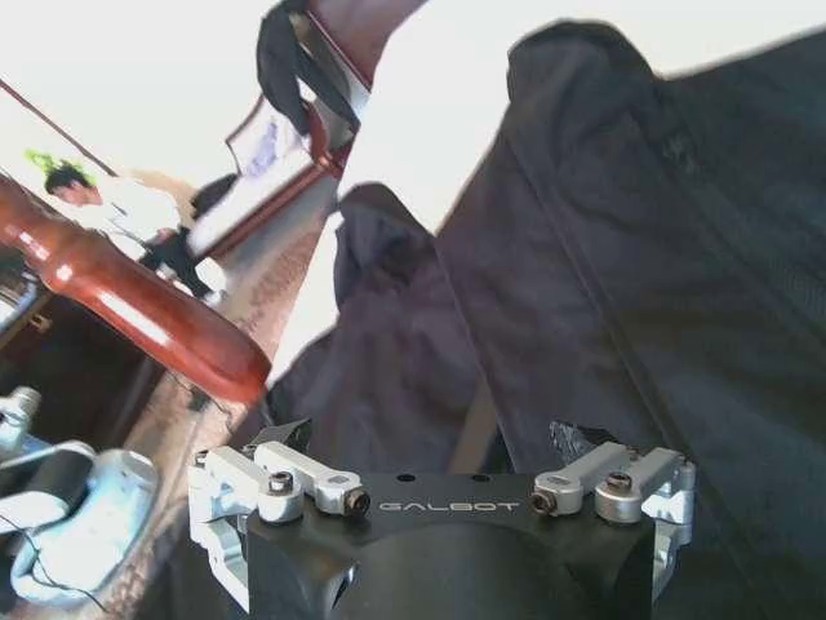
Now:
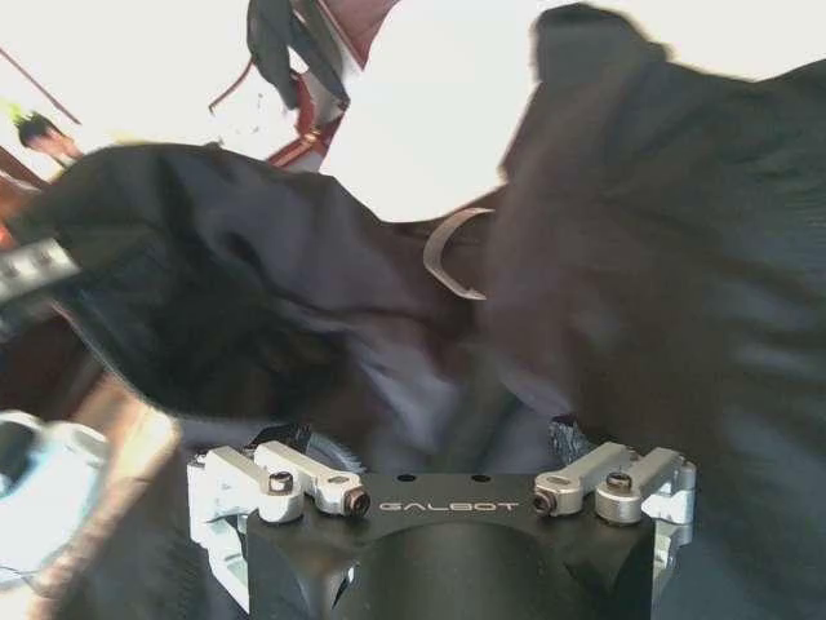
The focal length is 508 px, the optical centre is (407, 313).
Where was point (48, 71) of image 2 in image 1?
[77, 124]
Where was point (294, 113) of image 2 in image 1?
[307, 139]
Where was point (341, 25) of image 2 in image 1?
[346, 53]
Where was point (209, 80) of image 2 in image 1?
[225, 117]
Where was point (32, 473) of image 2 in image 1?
[92, 498]
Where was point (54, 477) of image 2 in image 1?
[111, 500]
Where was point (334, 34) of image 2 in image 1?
[340, 62]
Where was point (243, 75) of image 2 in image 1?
[256, 108]
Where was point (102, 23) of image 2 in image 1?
[124, 75]
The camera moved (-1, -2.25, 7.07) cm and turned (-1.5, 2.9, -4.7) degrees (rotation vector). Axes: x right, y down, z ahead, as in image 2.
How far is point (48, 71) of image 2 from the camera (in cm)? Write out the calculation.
Same point in image 1: (77, 124)
Lens distortion: small
Corrected for the turn = (77, 124) rotated by (1.5, -2.9, 4.7) degrees = (53, 73)
Shift in x = 53 - 48 = 5 px, too small to triangulate
Depth by eye ≈ 348.9 cm
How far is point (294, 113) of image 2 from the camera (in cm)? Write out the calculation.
Same point in image 1: (307, 139)
Lens distortion: small
Corrected for the turn = (307, 139) rotated by (1.5, -2.9, 4.7) degrees = (294, 113)
Shift in x = 294 - 294 = 0 px, too small to triangulate
Depth by eye ≈ 275.9 cm
